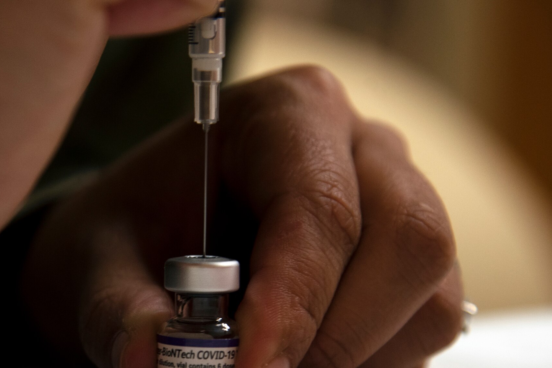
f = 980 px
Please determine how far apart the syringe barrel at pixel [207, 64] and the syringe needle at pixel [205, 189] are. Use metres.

0.026 metres

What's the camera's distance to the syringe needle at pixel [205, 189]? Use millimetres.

183 millimetres

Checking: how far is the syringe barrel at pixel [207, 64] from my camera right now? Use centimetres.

19.0 centimetres

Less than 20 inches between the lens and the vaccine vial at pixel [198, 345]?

yep

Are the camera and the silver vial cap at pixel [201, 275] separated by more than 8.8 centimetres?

yep

